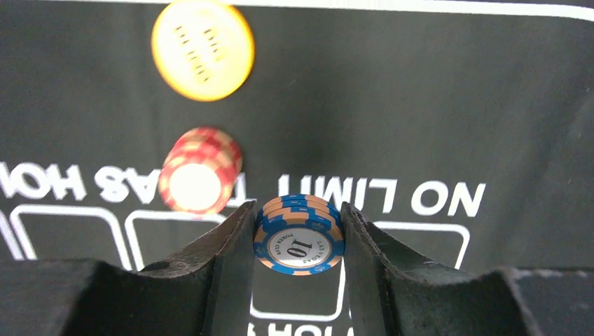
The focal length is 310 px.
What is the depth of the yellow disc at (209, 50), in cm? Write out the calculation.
Real size ~ 5.1 cm
Opposite edges: (152, 50), (254, 50)
Size in the image = 254 - 152 = 102 px
Depth = focal length * real size / size in the image = 310 * 5.1 / 102 = 15.5 cm
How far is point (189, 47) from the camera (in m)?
0.149
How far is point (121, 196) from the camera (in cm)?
19.4
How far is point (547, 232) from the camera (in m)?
0.196
